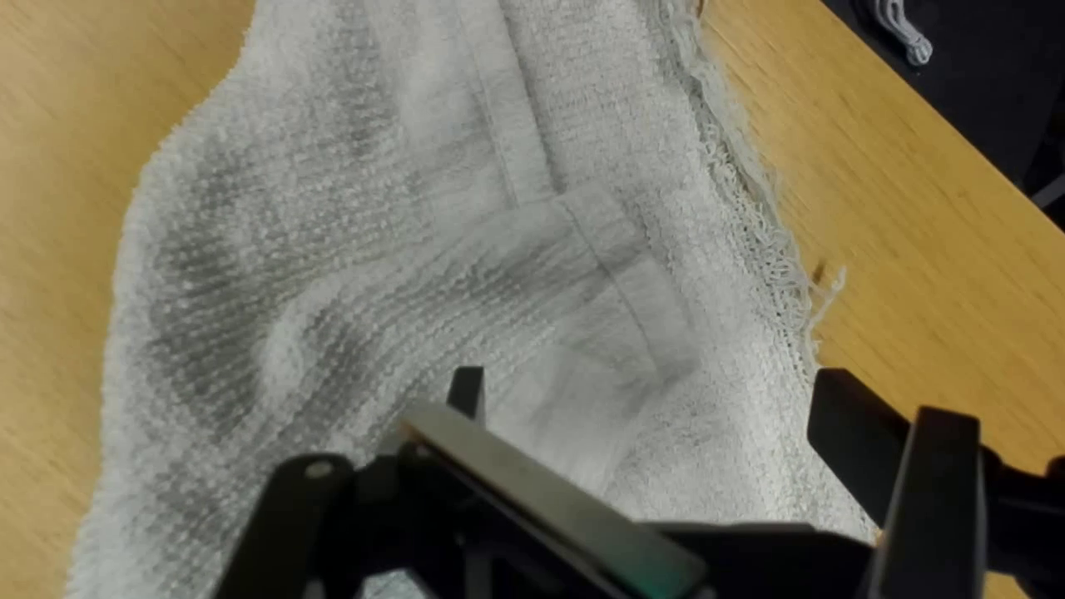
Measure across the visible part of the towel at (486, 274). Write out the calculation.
Real span ~ 20.5 cm
Endpoints: (112, 309), (793, 247)
Apparent span = sqrt((793 - 112)**2 + (309 - 247)**2) = 684 px
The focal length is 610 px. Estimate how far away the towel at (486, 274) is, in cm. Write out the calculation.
Depth = focal length * real span / apparent span = 610 * 20.5 / 684 = 18.3 cm
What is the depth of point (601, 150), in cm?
20.1
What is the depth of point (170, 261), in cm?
17.7
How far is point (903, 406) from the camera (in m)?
0.205
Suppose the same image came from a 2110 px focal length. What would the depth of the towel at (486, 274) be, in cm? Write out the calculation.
Depth = focal length * real span / apparent span = 2110 * 20.5 / 684 = 63.2 cm
